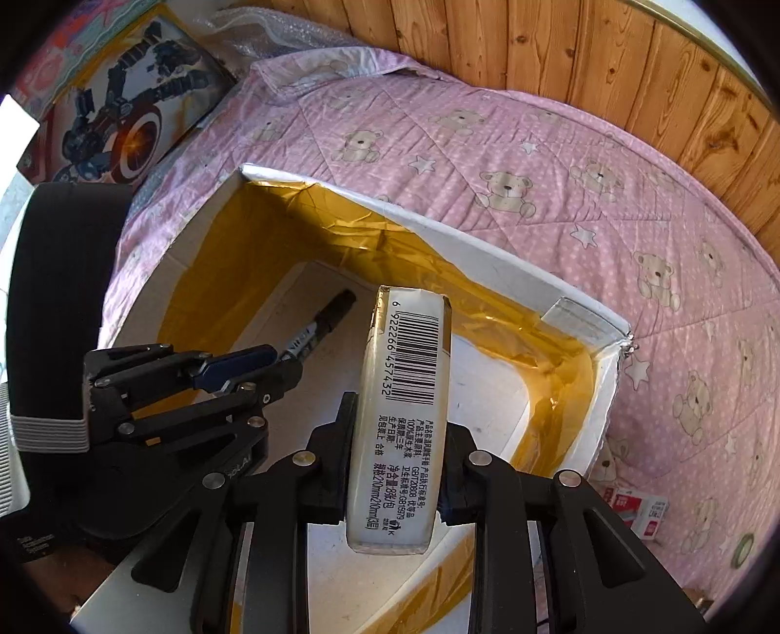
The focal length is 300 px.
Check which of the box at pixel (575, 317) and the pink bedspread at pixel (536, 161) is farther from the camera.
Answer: The pink bedspread
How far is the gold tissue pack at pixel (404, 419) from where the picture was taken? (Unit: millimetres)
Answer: 78 mm
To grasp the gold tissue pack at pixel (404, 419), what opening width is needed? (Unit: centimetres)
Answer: 2.5 cm
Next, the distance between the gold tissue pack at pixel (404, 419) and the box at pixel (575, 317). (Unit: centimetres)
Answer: 7.6 cm
